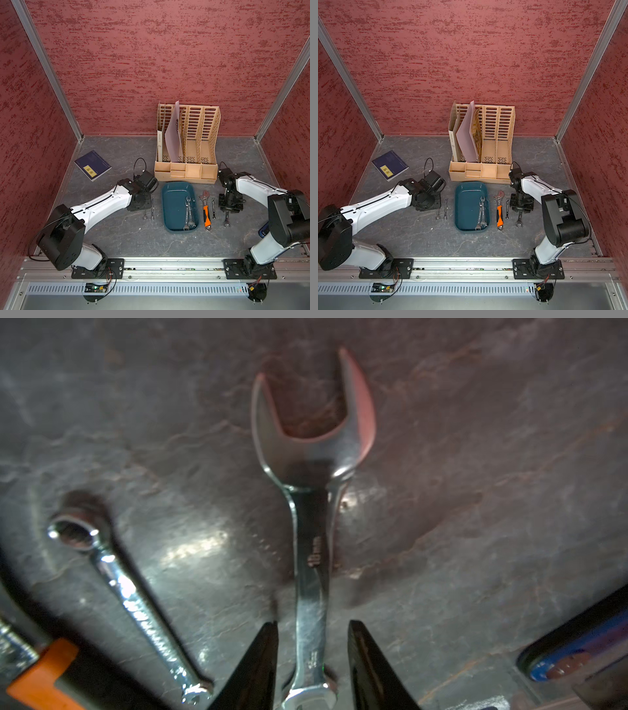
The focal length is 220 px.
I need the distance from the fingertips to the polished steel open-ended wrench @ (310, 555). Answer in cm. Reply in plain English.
The fingertips are 3.7 cm from the polished steel open-ended wrench @ (310, 555).

